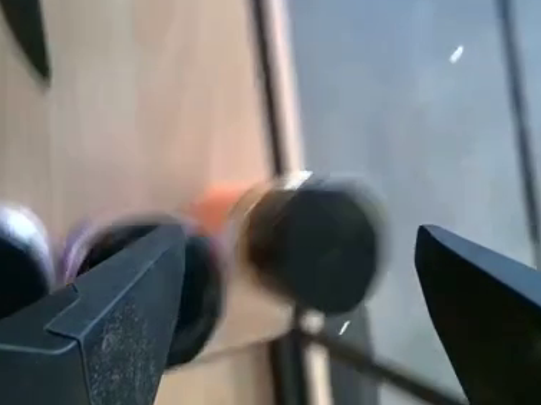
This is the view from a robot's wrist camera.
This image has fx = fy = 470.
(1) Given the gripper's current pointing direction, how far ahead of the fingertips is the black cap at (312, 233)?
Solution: Approximately 1.3 in
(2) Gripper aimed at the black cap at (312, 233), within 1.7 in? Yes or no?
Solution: Yes
